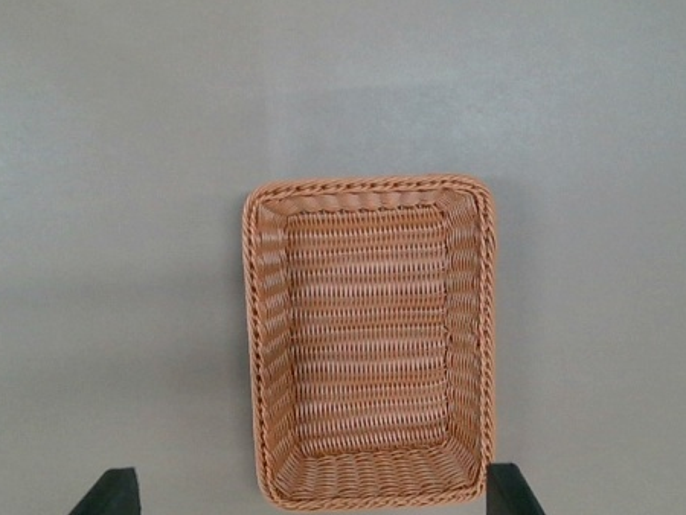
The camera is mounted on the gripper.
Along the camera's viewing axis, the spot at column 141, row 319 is 25.5 inches out.
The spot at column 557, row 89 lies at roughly 24.0 inches from the camera.
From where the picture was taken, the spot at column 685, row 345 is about 25.4 inches away.
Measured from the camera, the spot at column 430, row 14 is 23.7 inches away.
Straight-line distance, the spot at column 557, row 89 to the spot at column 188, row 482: 23.3 inches.
